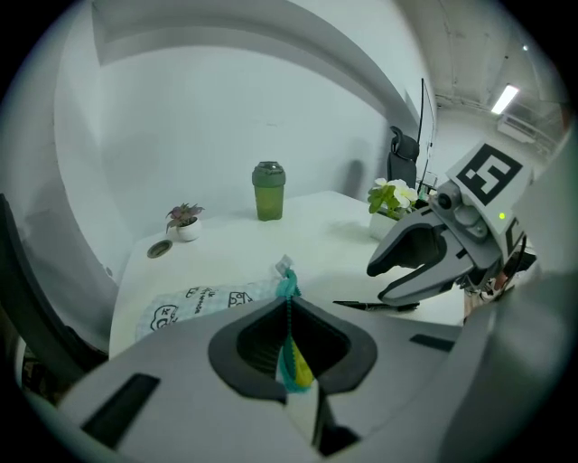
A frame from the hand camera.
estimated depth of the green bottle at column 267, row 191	33 cm
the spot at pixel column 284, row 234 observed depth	32 cm
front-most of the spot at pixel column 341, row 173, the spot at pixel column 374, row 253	the spot at pixel column 374, row 253
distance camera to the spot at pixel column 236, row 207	51 cm
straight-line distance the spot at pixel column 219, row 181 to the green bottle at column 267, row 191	23 cm
